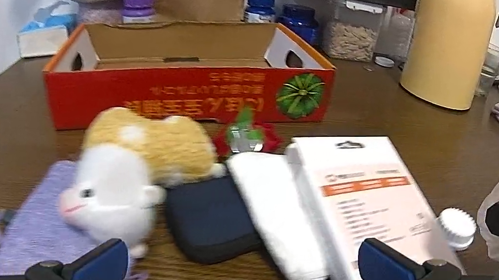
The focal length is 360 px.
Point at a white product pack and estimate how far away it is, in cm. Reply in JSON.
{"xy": [357, 191], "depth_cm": 24.4}
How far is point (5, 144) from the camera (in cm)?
34.3
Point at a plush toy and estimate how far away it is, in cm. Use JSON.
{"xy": [177, 151], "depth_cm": 26.6}
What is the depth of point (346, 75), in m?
0.61
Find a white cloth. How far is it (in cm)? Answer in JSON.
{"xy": [263, 180], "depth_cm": 26.1}
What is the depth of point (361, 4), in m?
0.61
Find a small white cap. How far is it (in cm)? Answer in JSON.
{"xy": [460, 228], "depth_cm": 26.9}
